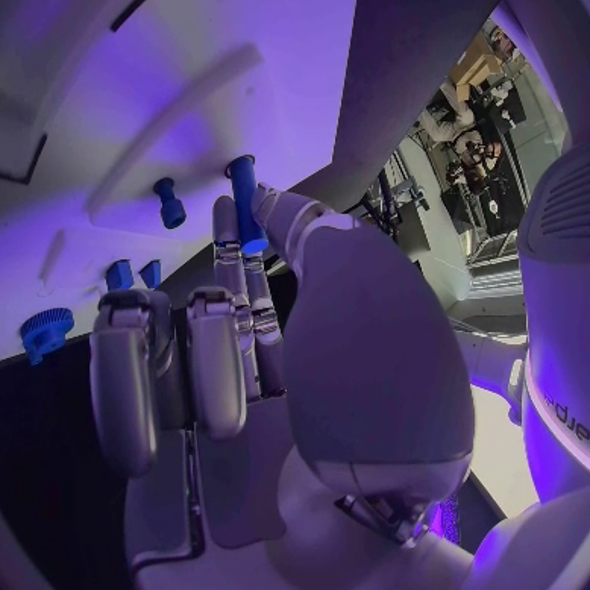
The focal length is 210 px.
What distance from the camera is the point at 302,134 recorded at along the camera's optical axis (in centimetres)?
13.7

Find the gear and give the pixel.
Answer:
[46,331]

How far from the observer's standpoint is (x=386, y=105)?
6.11 inches

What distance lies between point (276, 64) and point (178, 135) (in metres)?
0.053

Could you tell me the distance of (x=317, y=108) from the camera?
11.7 centimetres

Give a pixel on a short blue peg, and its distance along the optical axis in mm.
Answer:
(167, 202), 92 mm

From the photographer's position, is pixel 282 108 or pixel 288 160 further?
pixel 288 160

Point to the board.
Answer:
(243, 2)

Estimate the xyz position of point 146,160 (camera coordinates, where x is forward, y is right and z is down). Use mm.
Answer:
(72, -70, -49)

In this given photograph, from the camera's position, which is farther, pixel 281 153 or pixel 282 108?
pixel 281 153

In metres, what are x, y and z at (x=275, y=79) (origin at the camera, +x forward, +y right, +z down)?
(0.079, -0.010, -0.086)

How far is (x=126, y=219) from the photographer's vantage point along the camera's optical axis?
0.312ft

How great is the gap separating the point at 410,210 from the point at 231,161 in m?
1.638

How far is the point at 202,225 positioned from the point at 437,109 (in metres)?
2.737

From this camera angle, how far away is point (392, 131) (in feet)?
0.717

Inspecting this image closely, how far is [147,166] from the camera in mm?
75

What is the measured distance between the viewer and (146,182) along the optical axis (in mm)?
83

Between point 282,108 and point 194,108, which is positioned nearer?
point 194,108

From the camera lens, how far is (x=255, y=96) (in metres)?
0.080

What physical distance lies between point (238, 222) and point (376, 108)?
0.534ft
